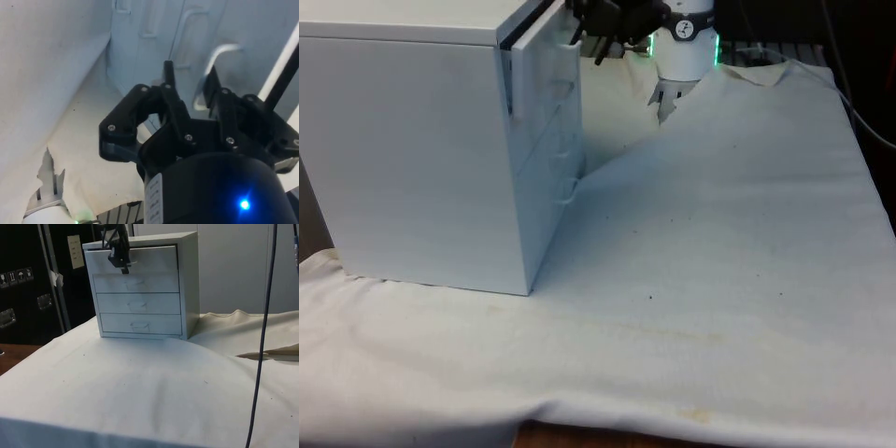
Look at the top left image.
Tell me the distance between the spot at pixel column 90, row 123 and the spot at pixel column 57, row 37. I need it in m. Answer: Estimated: 0.212 metres.
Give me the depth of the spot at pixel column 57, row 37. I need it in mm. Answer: The camera is 451 millimetres from the spot at pixel column 57, row 37.
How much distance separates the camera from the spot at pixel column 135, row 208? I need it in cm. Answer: Its depth is about 100.0 centimetres.
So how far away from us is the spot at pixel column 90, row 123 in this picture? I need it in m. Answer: I'd estimate 0.609 metres.
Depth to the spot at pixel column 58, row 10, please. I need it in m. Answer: 0.427 metres or so.
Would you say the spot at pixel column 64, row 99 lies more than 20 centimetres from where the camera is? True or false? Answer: True
